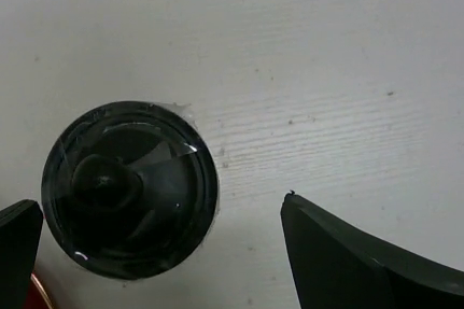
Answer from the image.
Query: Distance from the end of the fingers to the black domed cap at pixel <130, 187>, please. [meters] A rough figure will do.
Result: 0.04m.
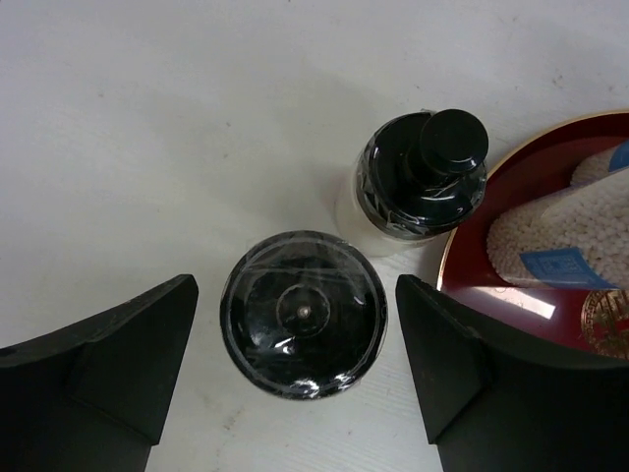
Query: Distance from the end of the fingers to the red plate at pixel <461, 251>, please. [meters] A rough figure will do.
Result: 0.17m.
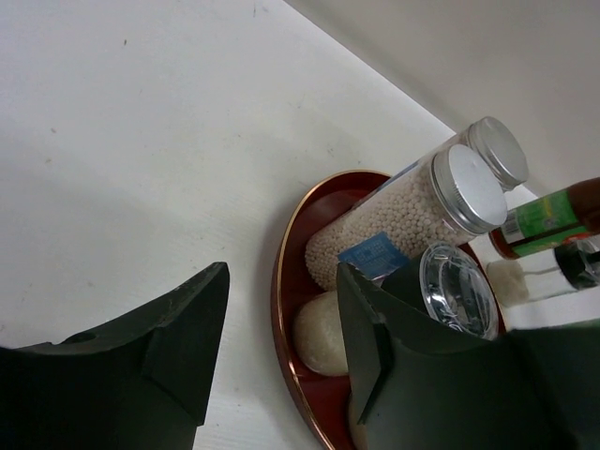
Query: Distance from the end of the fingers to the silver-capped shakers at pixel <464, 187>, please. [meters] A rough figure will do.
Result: 0.12m.
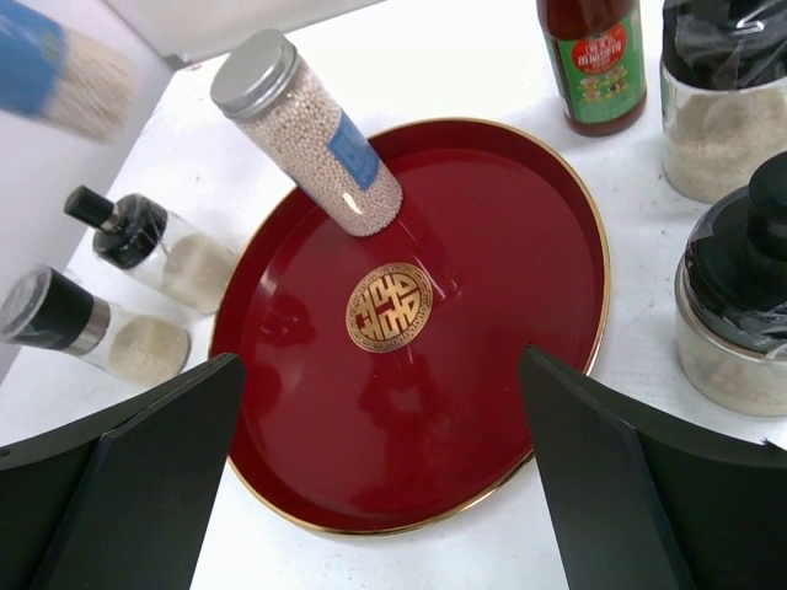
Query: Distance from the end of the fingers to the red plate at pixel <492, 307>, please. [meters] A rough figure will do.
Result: 0.17m.
